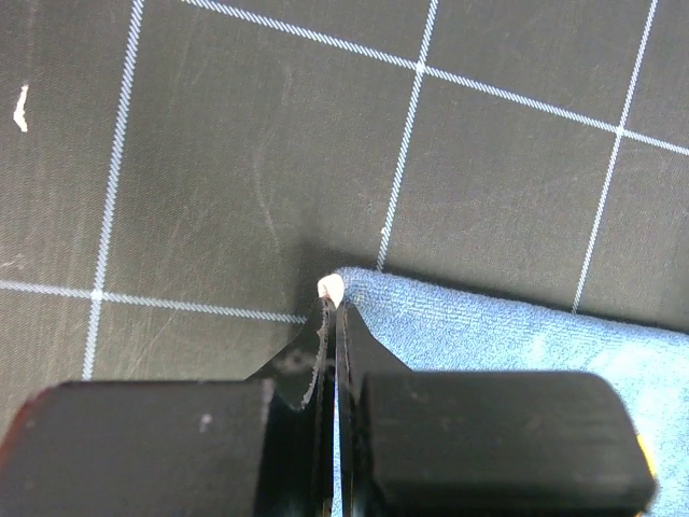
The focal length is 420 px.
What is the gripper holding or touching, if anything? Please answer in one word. Towel
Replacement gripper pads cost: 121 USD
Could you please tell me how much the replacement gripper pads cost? The replacement gripper pads cost 121 USD.
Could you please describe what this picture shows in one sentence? A dark gripper is at the corner of a blue towel lying on a dark surface marked with a grid of pale lines.
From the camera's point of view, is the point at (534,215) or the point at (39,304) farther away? The point at (534,215).
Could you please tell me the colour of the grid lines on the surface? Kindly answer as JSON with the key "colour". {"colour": "white"}
